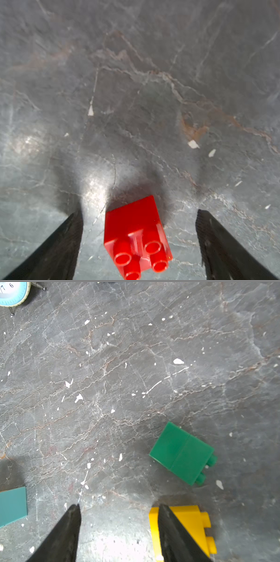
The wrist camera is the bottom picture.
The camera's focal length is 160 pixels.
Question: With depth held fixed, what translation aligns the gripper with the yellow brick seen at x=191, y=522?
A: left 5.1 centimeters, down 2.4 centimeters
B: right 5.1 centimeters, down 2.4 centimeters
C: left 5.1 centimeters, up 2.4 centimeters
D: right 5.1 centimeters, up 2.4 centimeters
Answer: B

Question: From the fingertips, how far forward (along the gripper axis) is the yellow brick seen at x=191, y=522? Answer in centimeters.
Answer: 0.9 centimeters.

